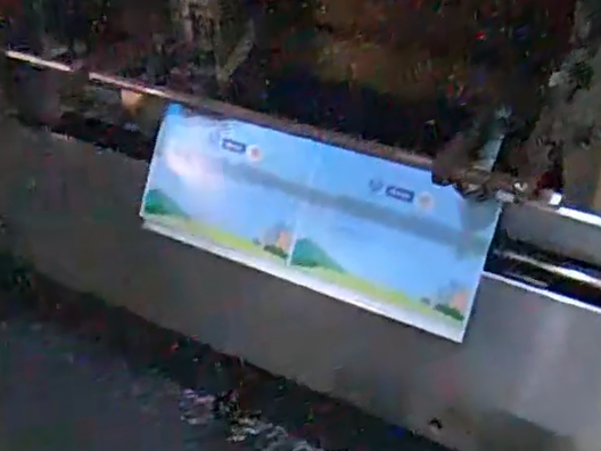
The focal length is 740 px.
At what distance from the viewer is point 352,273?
1.942ft

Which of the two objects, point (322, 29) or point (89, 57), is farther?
point (89, 57)

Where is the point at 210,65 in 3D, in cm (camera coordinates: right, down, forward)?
(-7.5, -13.3, 61.7)

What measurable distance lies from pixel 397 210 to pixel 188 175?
0.635 feet

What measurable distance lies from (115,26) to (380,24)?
0.927 ft

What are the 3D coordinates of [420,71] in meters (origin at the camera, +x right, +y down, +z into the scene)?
(0.096, -0.123, 0.586)

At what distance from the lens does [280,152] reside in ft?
2.06

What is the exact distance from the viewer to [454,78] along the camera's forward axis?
0.57m

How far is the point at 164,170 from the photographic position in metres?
0.67

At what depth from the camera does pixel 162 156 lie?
671 mm

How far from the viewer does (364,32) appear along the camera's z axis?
1.949 feet

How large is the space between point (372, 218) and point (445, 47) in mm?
144

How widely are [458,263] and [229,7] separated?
27.5 centimetres

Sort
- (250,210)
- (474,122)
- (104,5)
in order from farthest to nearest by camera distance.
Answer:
(104,5), (250,210), (474,122)

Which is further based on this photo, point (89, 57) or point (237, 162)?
point (89, 57)

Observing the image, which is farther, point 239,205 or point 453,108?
point 239,205

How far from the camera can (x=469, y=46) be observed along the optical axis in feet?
1.84

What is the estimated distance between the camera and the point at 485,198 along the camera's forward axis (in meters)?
0.54

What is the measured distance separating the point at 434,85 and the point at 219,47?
7.01 inches

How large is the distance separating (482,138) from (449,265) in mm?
104

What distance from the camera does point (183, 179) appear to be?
0.66 meters

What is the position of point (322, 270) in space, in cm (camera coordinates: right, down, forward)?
(1.8, 3.6, 60.3)

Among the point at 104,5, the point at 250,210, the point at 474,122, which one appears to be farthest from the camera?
the point at 104,5
